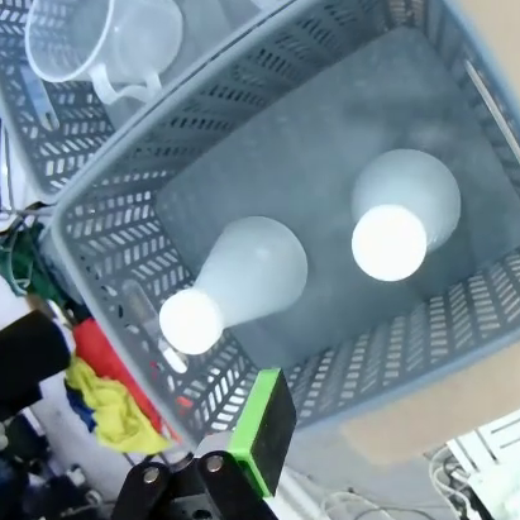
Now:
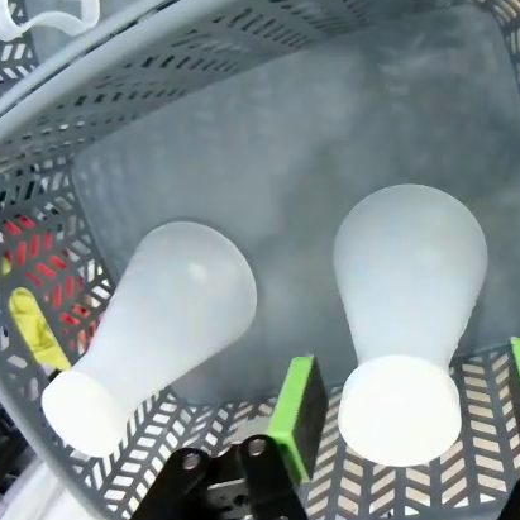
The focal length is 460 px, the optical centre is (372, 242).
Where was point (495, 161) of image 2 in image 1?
[447, 122]
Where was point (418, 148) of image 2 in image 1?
[393, 128]
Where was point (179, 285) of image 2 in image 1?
[249, 249]
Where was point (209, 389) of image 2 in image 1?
[283, 352]
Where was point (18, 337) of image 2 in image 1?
[131, 312]
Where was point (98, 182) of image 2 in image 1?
[177, 209]
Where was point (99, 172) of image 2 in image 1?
[178, 201]
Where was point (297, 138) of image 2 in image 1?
[313, 142]
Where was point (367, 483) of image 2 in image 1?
[405, 360]
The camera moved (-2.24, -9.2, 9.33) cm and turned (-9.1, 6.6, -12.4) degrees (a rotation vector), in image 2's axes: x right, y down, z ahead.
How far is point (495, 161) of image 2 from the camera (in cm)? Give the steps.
In image 1: (447, 122)
Lens distortion: small
With the camera's turn undone = (447, 122) rotated by (9.1, -6.6, 12.4) degrees = (429, 57)
Shift in y = 57 - 161 = -104 px
Pixels from centre = 57 - 242 = -185 px
Depth = (focal length * move down - pixels from centre * move ahead) / shift = (460 * (-9.2) - (-185) * 9.33) / (-104) = (-4232 - (-1726.05)) / (-104) = -2505.95 / (-104) = 24.1 cm
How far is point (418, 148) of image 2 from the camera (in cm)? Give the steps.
In image 1: (393, 128)
Lens distortion: small
With the camera's turn undone = (393, 128) rotated by (9.1, -6.6, 12.4) degrees = (373, 49)
Shift in y = 49 - 148 = -99 px
Pixels from centre = 49 - 242 = -193 px
Depth = (focal length * move down - pixels from centre * move ahead) / shift = (460 * (-9.2) - (-193) * 9.33) / (-99) = (-4232 - (-1800.69)) / (-99) = -2431.31 / (-99) = 24.6 cm
